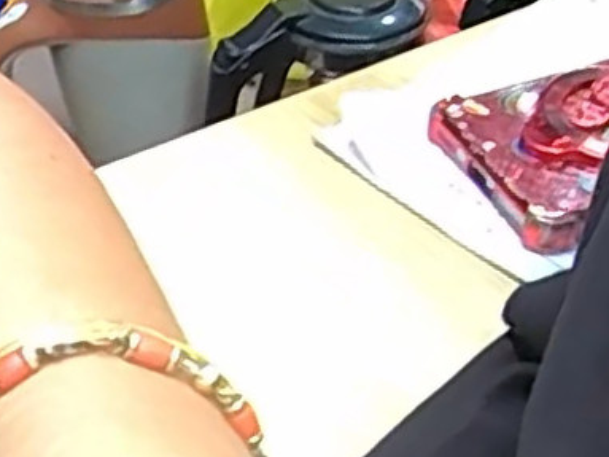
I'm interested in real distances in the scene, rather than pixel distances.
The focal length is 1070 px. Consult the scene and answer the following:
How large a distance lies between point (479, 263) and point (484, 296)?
1.2 cm

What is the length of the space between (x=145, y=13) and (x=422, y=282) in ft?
1.054

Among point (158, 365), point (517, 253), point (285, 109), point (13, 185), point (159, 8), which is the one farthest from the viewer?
point (159, 8)

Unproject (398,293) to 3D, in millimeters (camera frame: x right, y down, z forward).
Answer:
(30, 21, 346)

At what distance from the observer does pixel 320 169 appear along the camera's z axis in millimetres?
382

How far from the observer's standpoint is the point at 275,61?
0.580 meters

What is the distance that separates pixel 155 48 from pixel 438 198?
278mm

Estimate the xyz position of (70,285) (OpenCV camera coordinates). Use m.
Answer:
(-0.047, 0.011, 0.219)

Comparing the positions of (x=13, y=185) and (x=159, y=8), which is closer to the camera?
(x=13, y=185)

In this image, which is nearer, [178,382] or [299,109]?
[178,382]

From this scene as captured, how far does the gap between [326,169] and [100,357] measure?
0.194 m

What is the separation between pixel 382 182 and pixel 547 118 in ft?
0.201

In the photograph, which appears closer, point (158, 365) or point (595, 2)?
point (158, 365)

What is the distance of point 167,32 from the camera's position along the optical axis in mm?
615

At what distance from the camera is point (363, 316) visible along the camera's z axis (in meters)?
0.347

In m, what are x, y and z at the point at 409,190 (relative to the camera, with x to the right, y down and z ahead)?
(0.036, -0.013, 0.369)

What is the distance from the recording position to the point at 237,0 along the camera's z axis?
0.699 metres

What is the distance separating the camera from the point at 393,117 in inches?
15.26

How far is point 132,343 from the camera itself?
7.92 inches

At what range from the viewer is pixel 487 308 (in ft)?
1.086

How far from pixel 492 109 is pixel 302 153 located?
7.0 centimetres

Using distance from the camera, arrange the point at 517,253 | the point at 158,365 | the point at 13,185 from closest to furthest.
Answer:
1. the point at 158,365
2. the point at 13,185
3. the point at 517,253

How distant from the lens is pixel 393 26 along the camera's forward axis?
0.581m
